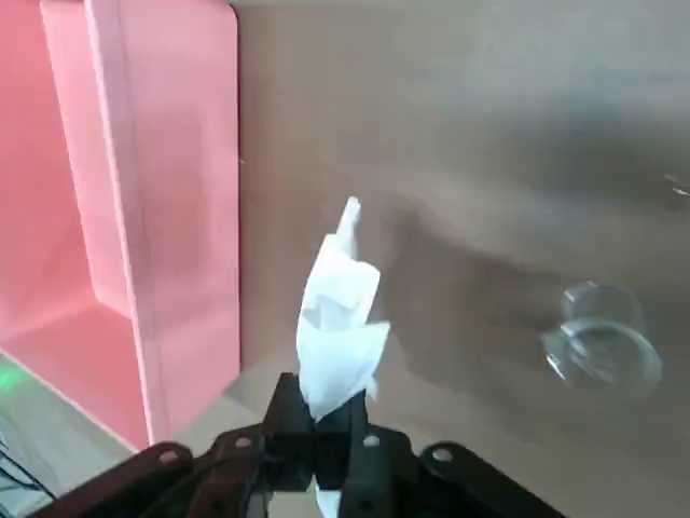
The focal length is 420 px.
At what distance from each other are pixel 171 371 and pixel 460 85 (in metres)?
0.26

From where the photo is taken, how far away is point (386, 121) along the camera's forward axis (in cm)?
23.7

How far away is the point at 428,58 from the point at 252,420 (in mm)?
346

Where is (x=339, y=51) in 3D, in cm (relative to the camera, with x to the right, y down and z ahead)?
(-0.5, -12.1, 23.7)

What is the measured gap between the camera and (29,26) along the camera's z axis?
352 millimetres

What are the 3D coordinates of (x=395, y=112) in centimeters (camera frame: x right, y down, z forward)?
(2.6, -8.4, 23.3)

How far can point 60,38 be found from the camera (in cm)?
35.5

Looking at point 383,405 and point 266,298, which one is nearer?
point 383,405

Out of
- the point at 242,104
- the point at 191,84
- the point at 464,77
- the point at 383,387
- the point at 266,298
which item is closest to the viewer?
the point at 464,77

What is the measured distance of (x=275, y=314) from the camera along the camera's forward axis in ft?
1.10

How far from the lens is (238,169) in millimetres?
304

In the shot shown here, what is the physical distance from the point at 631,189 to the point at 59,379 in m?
0.45

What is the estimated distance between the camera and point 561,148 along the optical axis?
19.8cm

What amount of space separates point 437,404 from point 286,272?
14.3 cm

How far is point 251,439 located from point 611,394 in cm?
20.7

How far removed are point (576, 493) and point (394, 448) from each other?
0.721ft

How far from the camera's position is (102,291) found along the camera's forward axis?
464 millimetres

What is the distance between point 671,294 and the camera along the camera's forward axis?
19.5 centimetres

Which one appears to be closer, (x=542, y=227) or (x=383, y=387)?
(x=542, y=227)

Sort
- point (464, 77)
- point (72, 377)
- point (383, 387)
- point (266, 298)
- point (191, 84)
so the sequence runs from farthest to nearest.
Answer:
point (72, 377) → point (266, 298) → point (383, 387) → point (191, 84) → point (464, 77)

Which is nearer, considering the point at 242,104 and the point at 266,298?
the point at 242,104

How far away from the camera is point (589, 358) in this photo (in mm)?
224

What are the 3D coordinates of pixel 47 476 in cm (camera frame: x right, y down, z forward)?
(-59.3, 42.1, 81.7)
